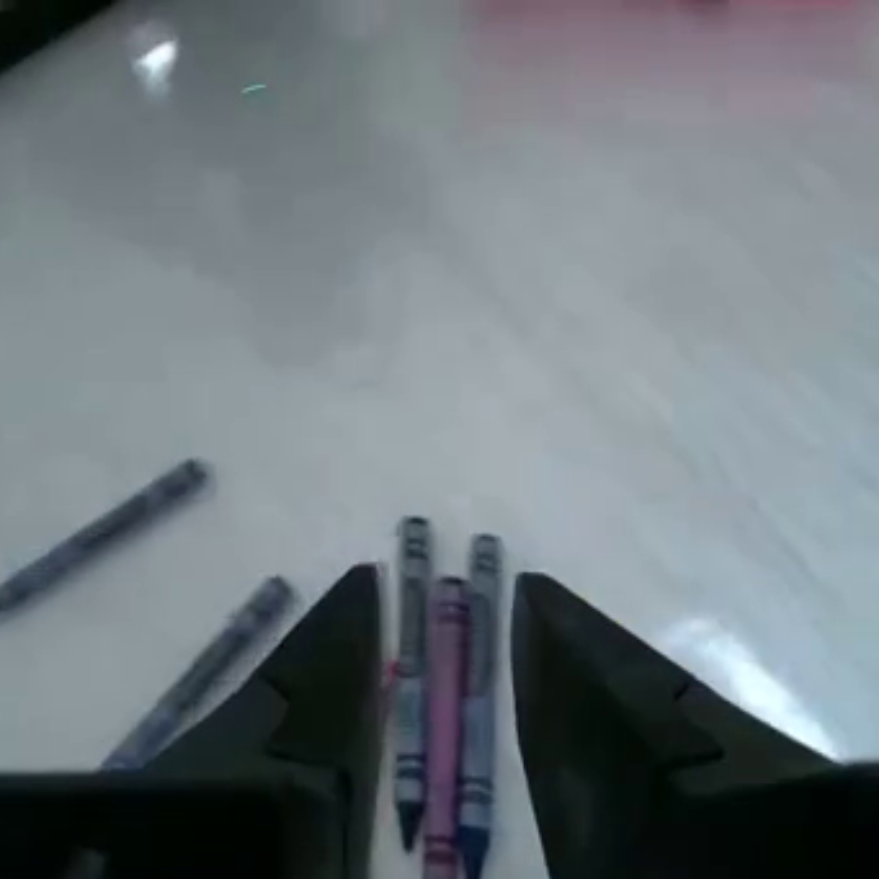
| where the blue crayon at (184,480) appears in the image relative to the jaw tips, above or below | above |
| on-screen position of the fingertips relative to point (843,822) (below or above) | above |
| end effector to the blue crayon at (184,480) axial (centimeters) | 16.9 |
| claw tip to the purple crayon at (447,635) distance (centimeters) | 12.9 |
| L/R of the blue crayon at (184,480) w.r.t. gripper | left |
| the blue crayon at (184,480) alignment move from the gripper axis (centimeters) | 7.3 to the left, 4.9 down |
